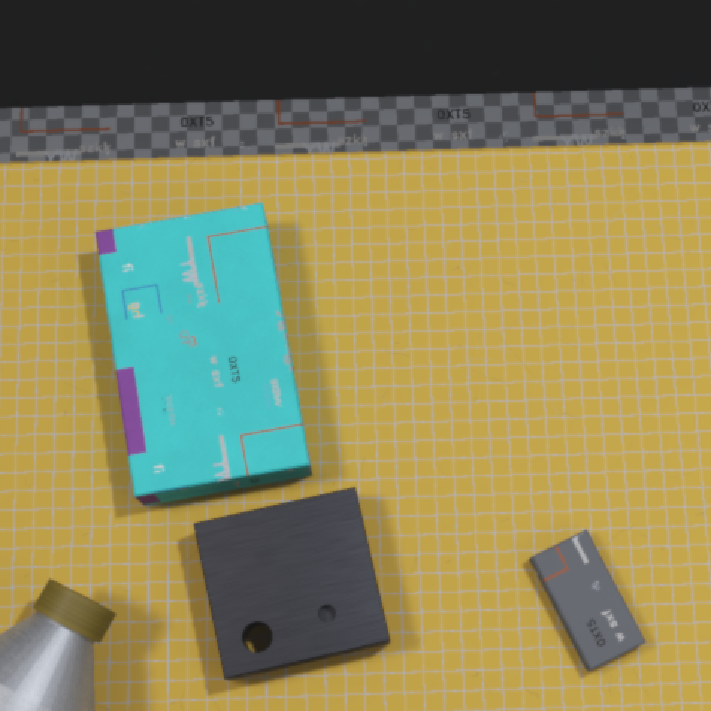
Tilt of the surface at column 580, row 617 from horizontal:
0°
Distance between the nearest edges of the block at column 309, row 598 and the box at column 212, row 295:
1.2 centimeters
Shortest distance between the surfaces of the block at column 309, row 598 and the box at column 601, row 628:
6.5 centimeters
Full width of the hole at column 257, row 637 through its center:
1.2 centimeters
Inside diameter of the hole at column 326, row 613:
0.7 centimeters
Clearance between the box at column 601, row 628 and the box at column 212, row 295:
9.8 centimeters
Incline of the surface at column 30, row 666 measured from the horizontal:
31°
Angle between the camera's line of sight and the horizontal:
75°
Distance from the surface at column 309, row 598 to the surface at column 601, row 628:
12.0 centimeters
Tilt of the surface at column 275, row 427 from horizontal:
0°
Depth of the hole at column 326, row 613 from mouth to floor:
0.5 centimeters
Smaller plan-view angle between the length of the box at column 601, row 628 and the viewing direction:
22°
